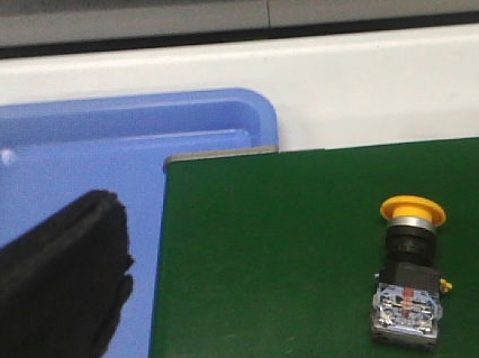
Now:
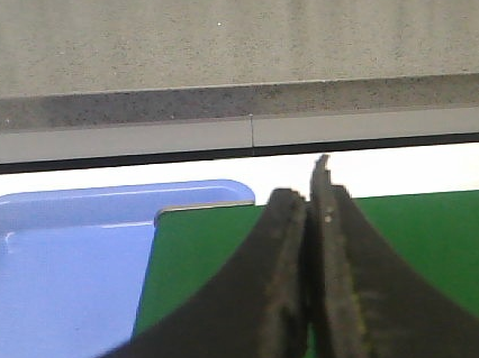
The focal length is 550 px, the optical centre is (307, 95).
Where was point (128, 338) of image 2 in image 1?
[152, 291]
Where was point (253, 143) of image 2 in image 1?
[270, 25]
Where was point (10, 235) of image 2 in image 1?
[4, 153]
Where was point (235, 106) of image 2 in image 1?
out of view
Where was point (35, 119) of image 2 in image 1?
[4, 6]
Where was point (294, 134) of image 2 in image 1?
[318, 15]
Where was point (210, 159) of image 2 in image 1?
[220, 43]
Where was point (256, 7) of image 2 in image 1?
out of view
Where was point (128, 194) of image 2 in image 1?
[131, 109]
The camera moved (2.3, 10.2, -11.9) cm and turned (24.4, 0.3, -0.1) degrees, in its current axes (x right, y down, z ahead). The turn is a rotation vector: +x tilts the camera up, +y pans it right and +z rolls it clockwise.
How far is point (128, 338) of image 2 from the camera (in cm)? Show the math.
Same point in image 1: (152, 291)
Lens distortion: small
Corrected for the turn = (152, 291) rotated by (-24.4, -0.3, 0.1) degrees = (100, 627)
Disparity in y = 627 - 338 = 289 px
Pixels from centre = 627 - 95 = 532 px
Depth = (focal length × move down - pixels from centre × move ahead) / disparity = (550 × 10.2 - 532 × (-11.9)) / 289 = (5610 - (-6330.8)) / 289 = 11940.8 / 289 = 41.3 cm
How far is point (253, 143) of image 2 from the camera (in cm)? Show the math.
Same point in image 1: (270, 25)
Lens distortion: small
Corrected for the turn = (270, 25) rotated by (-24.4, -0.3, 0.1) degrees = (266, 265)
Disparity in y = 265 - 143 = 122 px
Pixels from centre = 265 - 95 = 170 px
Depth = (focal length × move down - pixels from centre × move ahead) / disparity = (550 × 10.2 - 170 × (-11.9)) / 122 = (5610 - (-2023)) / 122 = 7633 / 122 = 62.6 cm
